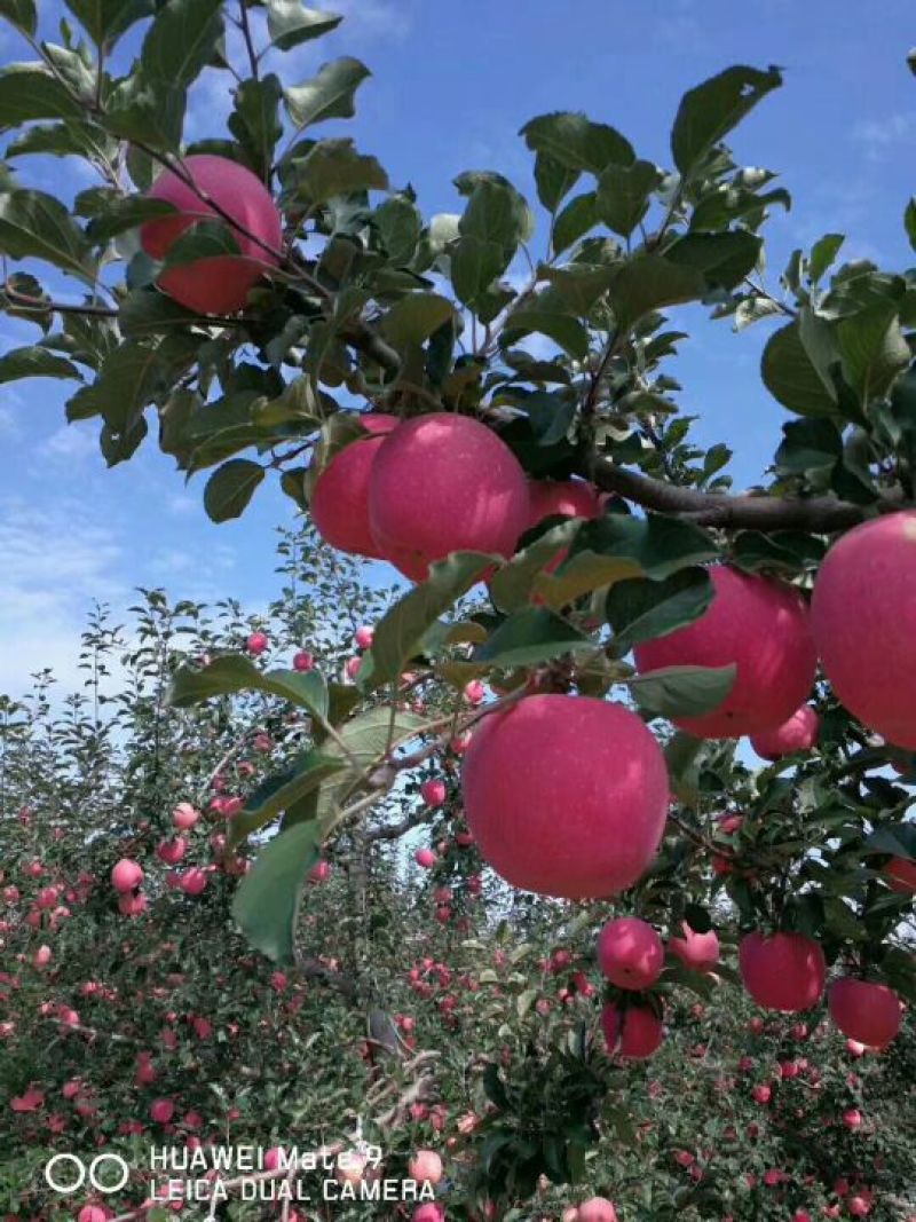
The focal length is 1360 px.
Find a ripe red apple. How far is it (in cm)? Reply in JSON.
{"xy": [567, 795], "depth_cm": 55.5}
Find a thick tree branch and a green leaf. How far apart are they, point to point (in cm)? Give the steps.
Thick tree branch: at (733, 505), depth ≈ 65.4 cm
Green leaf: at (624, 554), depth ≈ 56.7 cm
Difference across the image ≈ 6.9 cm
Depth difference = 65.4 - 56.7 = 8.7 cm
Total distance = √(difference across the image² + depth difference²) = √(6.9² + 8.7²) = 11.1 cm
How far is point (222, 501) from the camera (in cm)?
78.6
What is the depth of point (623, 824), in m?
0.57
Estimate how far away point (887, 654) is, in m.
0.54
